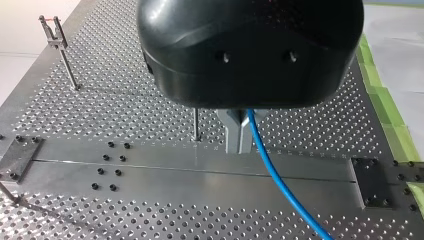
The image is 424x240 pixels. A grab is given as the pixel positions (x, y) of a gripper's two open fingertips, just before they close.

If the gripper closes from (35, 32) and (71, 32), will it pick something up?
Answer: Yes

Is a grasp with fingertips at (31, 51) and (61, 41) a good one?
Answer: No

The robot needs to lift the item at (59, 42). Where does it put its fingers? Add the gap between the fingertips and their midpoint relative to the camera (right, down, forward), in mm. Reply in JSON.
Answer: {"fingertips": [[34, 30], [73, 34]], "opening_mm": 78, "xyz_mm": [-307, -184, 578]}

